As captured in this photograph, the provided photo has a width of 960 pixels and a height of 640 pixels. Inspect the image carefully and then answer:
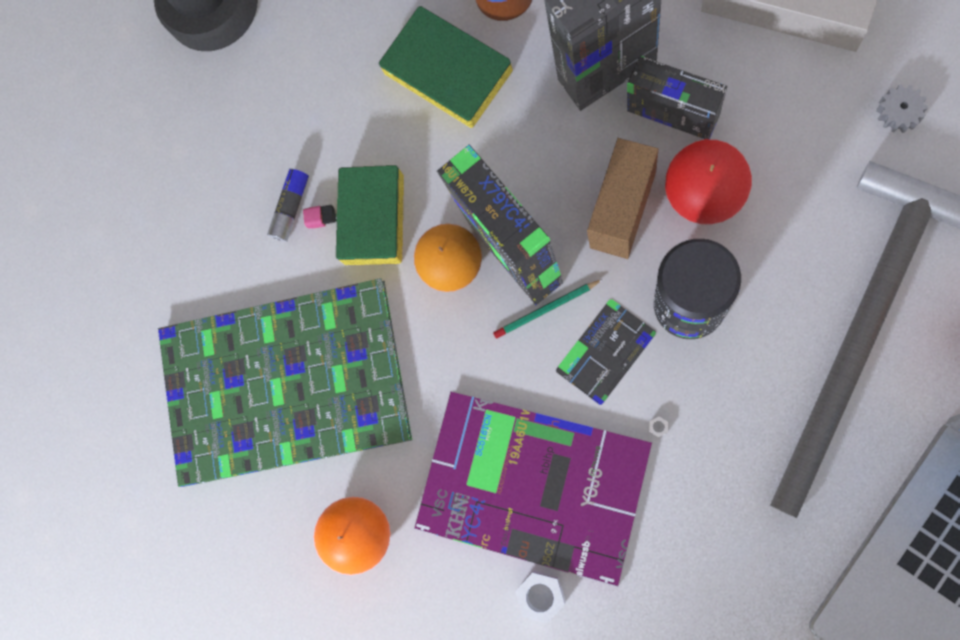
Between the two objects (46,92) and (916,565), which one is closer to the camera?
(916,565)

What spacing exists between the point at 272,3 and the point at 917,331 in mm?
709

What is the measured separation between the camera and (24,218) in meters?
1.000

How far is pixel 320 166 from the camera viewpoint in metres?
0.960

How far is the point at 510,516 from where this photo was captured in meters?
0.865

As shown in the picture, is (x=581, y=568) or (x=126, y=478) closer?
(x=581, y=568)

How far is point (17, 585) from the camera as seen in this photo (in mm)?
934

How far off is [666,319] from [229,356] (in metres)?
0.417

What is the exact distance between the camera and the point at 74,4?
1.034 m

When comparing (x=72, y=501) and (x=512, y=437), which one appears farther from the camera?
(x=72, y=501)

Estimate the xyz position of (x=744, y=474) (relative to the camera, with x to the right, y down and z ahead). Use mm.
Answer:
(235, 137, 850)

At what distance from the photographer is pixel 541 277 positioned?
2.704 ft

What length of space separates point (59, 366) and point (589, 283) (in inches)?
21.16

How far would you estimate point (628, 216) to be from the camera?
834 mm

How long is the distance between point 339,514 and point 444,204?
1.021 feet

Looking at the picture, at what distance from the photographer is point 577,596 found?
0.854 meters

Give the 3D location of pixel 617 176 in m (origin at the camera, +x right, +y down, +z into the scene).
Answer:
(0.121, -0.126, 0.842)
